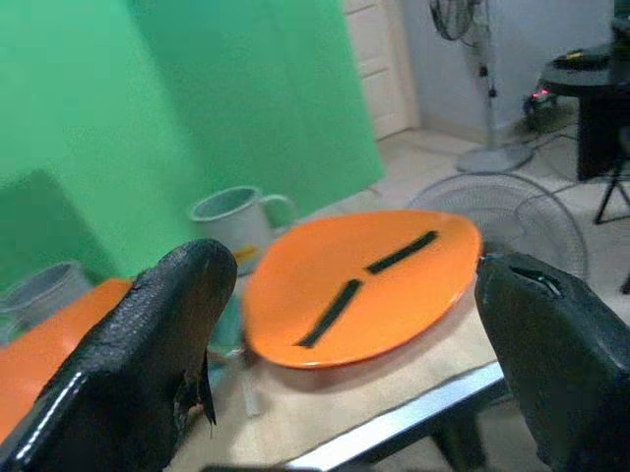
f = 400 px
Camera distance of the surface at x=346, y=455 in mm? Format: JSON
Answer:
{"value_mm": 228}
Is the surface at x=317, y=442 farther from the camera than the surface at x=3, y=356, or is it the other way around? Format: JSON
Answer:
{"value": "surface at x=3, y=356"}
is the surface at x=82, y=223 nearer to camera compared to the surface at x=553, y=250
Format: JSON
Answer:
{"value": true}
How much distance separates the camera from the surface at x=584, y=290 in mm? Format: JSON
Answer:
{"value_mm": 72}
